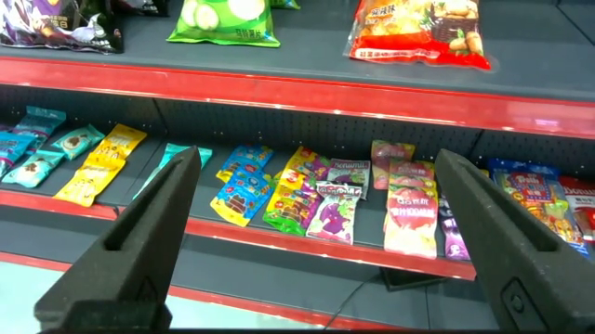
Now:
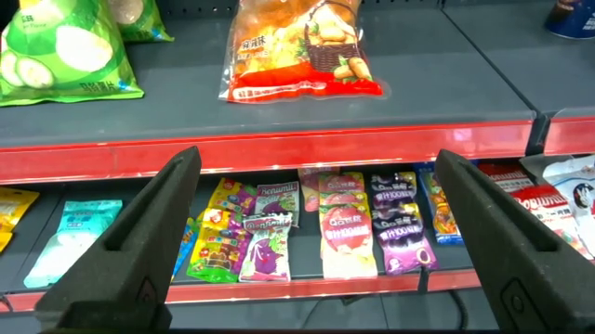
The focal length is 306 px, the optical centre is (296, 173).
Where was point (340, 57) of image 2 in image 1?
[459, 30]
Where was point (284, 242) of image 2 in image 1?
[352, 209]
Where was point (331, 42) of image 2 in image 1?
[454, 15]
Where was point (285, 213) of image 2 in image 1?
[356, 185]
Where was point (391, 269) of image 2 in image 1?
[451, 254]
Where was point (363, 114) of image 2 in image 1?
[471, 82]
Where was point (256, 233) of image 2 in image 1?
[327, 196]
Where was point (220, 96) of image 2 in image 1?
[344, 53]
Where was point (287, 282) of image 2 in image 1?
[349, 245]
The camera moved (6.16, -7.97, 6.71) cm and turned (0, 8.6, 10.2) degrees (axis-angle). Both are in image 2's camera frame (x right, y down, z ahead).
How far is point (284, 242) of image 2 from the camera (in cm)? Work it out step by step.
In image 1: (352, 209)
Lens distortion: small
With the camera's turn undone = (352, 209) rotated by (0, -8.6, -10.2) degrees = (311, 202)
Shift in y = 202 - 242 = -40 px
Pixels from centre = 202 - 173 = 29 px
Depth = (focal length × move down - pixels from centre × move ahead) / shift = (306 × (-7.97) - 29 × 6.71) / (-40) = (-2438.82 - 194.59) / (-40) = -2633.41 / (-40) = 65.8 cm
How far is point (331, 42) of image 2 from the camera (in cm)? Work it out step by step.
In image 1: (454, 15)
Lens distortion: small
With the camera's turn undone = (454, 15) rotated by (0, -8.6, -10.2) degrees = (372, 4)
Shift in x = 372 - 331 = 41 px
Pixels from centre = 372 - 296 = 76 px
Depth = (focal length × move right - pixels from centre × move ahead) / shift = (306 × 6.16 - 76 × 6.71) / 41 = (1884.96 - 509.96) / 41 = 1375 / 41 = 33.5 cm
